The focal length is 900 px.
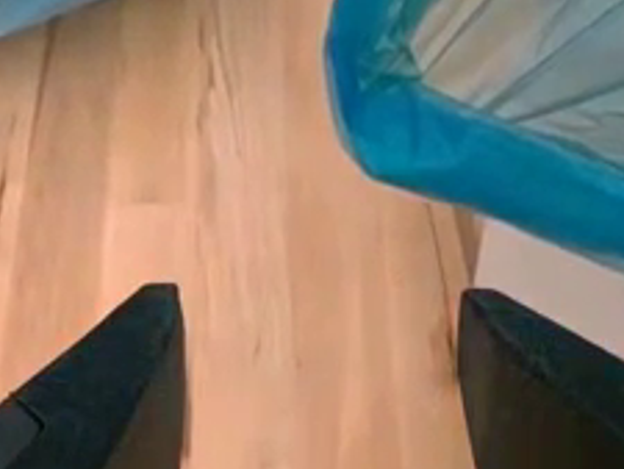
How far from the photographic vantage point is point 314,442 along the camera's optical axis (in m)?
0.39

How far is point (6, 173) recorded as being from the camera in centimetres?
45.1

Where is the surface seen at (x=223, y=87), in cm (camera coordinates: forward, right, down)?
(47.8, -4.8, -7.9)

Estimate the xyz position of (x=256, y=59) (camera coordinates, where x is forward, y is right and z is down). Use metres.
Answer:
(0.486, -0.031, -0.096)

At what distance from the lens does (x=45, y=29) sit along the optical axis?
50.0 centimetres

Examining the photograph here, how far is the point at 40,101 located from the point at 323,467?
245mm

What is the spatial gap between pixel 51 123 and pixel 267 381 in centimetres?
18.4

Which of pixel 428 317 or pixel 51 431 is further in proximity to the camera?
pixel 428 317

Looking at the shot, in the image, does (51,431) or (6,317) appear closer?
(51,431)

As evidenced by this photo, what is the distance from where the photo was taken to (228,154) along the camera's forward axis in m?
0.46

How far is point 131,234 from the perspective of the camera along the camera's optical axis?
0.43 m

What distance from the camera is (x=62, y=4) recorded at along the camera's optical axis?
0.46 m

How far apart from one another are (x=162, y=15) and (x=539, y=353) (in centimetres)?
45.1

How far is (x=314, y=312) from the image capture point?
1.356 feet

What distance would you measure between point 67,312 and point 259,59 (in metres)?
0.17

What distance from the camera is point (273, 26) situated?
498mm

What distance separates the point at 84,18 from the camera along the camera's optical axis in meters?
0.50

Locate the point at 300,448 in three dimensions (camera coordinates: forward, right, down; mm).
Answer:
(384, -6, 89)

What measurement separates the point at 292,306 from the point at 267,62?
0.14m

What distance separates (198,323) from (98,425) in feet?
1.13
